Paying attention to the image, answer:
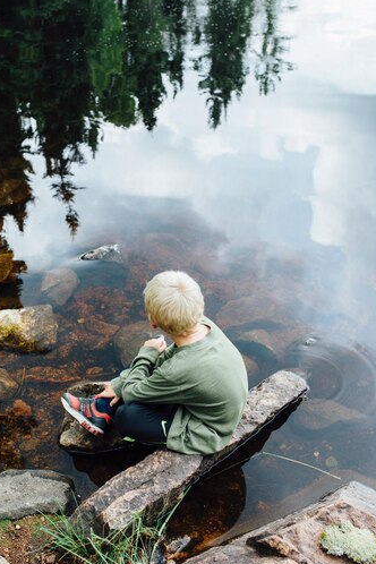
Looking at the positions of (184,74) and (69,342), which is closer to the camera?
(69,342)

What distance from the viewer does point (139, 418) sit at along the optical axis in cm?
436

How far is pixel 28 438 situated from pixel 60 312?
2.03 metres

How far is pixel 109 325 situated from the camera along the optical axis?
256 inches

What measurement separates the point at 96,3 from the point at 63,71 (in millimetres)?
8608

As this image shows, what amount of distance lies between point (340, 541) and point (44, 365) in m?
3.82

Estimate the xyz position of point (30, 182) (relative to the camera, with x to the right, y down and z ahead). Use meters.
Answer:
(-2.83, -1.77, 9.44)

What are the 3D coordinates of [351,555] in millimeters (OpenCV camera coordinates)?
(896, 1499, 2929)

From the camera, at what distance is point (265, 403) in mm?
4980

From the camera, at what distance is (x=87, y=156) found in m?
10.6

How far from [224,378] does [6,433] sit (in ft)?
7.95

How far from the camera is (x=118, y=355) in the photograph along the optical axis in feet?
19.8

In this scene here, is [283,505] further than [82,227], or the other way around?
[82,227]

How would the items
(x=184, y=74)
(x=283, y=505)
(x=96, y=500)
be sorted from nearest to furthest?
1. (x=96, y=500)
2. (x=283, y=505)
3. (x=184, y=74)

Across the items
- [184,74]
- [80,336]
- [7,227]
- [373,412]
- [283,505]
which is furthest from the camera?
[184,74]

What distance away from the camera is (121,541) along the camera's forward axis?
11.5 feet

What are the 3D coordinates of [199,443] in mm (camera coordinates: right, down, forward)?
(93, 1274, 4185)

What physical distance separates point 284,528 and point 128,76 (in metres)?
13.1

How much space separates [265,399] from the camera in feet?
16.5

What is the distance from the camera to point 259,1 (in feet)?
69.4

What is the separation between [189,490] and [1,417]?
81.6 inches

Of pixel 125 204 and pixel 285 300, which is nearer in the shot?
pixel 285 300

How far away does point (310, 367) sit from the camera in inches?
231
